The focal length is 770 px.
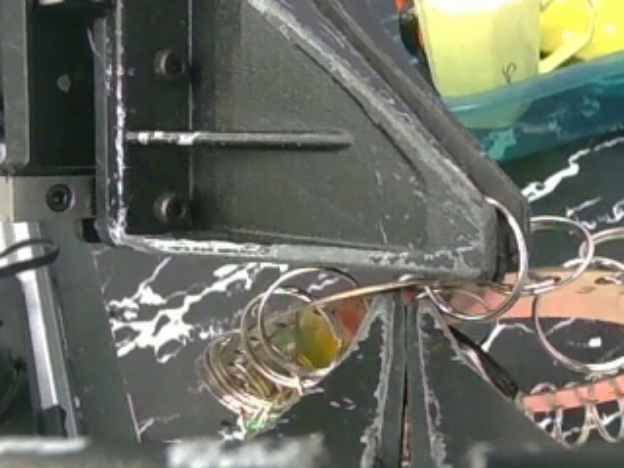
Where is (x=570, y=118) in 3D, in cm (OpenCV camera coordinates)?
(17.6, -7.9, 50.4)

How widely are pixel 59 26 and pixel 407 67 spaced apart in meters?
0.07

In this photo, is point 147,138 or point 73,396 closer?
point 147,138

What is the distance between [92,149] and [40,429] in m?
0.35

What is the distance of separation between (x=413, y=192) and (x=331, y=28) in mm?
37

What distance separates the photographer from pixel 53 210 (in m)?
0.17

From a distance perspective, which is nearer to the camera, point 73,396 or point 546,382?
point 546,382

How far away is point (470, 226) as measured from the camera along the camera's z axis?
128 mm

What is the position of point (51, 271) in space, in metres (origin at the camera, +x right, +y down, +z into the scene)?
(-0.186, 0.027, 0.583)

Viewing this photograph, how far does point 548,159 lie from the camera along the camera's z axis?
51.4 cm

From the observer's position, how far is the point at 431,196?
0.13 m

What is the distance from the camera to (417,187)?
0.13 metres

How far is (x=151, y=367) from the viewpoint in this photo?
0.50 m

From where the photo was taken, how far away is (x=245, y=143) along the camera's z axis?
0.16 metres

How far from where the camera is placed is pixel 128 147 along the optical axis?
0.16m

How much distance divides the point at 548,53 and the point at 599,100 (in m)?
0.06

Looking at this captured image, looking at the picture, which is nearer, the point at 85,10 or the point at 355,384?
the point at 355,384

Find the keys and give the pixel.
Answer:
(304,341)
